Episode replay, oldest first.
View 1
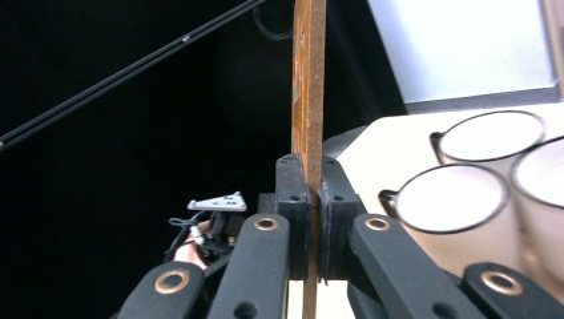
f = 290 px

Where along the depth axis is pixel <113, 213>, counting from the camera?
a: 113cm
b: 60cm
a
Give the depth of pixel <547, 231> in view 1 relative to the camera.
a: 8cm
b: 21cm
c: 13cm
b
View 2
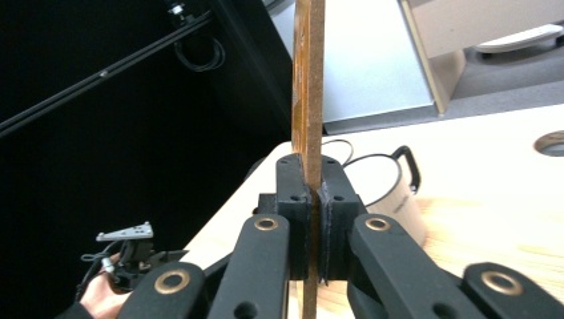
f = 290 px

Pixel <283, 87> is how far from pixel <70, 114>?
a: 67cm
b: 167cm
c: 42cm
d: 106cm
d
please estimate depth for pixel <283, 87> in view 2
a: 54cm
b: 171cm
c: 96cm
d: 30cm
b
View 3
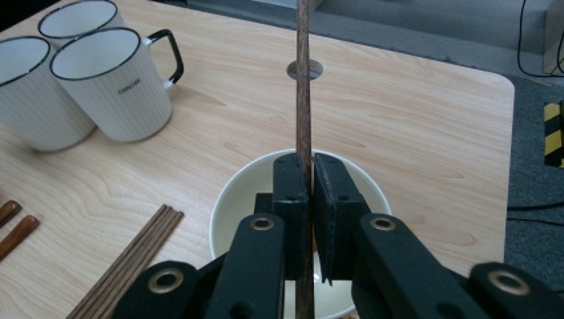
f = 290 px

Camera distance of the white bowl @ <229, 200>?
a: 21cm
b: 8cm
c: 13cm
a
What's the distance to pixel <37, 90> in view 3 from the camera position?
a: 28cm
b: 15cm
a
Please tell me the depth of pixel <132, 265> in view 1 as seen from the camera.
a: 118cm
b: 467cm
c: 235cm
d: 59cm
a
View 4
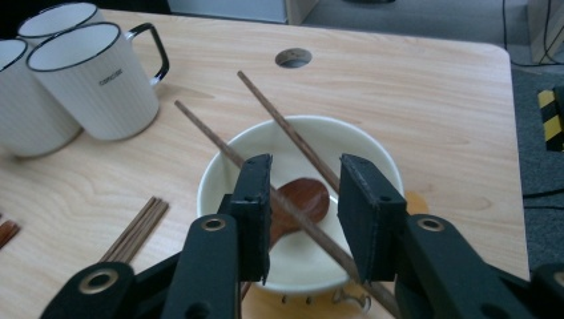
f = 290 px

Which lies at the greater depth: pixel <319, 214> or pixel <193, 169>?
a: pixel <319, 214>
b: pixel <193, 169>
b
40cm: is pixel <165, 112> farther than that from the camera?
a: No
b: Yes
a
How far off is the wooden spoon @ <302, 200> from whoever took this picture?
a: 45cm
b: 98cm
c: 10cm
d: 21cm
d
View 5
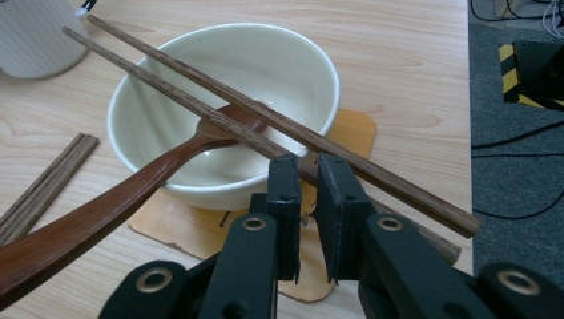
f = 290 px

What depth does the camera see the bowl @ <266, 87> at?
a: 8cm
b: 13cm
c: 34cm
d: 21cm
d
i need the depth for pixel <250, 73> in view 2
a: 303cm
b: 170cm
b
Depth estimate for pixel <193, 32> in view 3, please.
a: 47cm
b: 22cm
a
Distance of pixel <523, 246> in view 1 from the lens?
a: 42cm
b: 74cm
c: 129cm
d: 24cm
d
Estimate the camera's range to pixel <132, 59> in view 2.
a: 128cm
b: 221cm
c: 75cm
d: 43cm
a
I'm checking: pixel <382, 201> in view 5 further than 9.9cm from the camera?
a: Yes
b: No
a
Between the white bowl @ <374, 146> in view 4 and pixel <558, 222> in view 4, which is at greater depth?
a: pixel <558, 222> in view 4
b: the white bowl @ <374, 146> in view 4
a
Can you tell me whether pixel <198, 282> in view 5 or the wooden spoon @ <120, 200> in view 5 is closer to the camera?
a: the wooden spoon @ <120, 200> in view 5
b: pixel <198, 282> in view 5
b
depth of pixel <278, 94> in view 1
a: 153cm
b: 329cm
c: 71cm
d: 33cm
a
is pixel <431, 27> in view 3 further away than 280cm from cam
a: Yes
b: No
b
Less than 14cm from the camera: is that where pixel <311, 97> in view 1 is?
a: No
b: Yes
b
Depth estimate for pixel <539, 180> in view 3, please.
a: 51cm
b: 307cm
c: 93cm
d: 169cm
c
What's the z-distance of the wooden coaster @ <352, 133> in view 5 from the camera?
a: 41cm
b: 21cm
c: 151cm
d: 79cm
b
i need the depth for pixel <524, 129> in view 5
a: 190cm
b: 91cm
b
